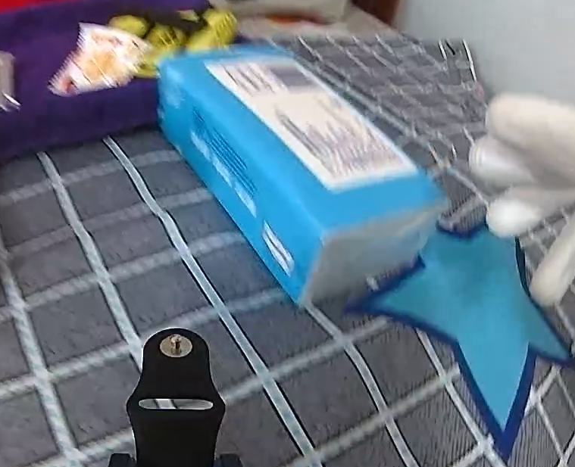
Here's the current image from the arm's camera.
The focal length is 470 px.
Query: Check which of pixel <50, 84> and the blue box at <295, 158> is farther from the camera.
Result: pixel <50, 84>
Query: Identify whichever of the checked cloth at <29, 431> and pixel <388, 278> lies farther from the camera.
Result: pixel <388, 278>
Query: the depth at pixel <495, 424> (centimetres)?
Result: 20.7
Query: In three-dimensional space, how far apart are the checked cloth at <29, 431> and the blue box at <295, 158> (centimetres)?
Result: 16.2
